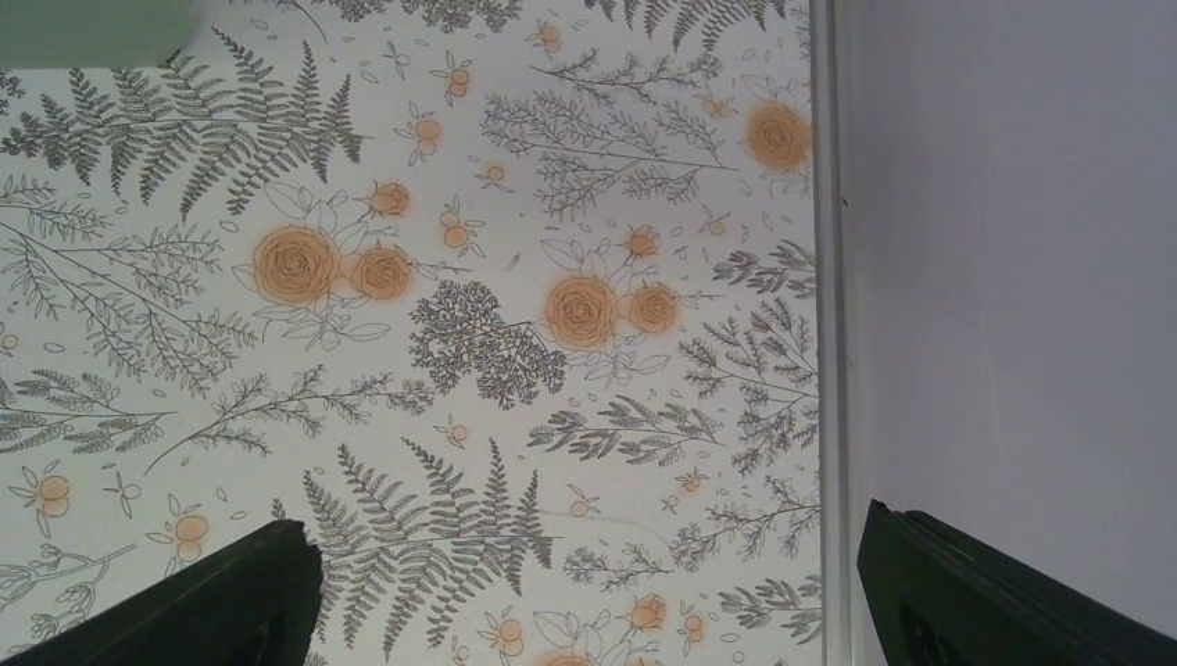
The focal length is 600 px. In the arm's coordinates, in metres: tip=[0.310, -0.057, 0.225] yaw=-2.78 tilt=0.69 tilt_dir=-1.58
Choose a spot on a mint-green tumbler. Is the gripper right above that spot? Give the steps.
Mint-green tumbler: pixel (58, 33)
Where the gripper would land: (485, 484)
Offset right in the picture ≈ -0.210 m
Offset up in the picture ≈ 0.212 m
Picture right, in the arm's axes = (cos(yaw), sin(yaw)) = (cos(-2.78), sin(-2.78)) = (-0.935, -0.354)
Picture up, in the arm's axes = (-sin(yaw), cos(yaw)) = (0.354, -0.935)
Move = offset right * picture right + offset up * picture up = -0.210 * (-0.935, -0.354) + 0.212 * (0.354, -0.935) = (0.271, -0.124) m
New position = tip + move = (0.310, -0.057) + (0.271, -0.124) = (0.581, -0.181) m
Length of the move = sqrt(0.271^2 + (-0.124)^2) = 0.298 m
Lined up (within 0.02 m)? 0.298 >= 0.02, so no
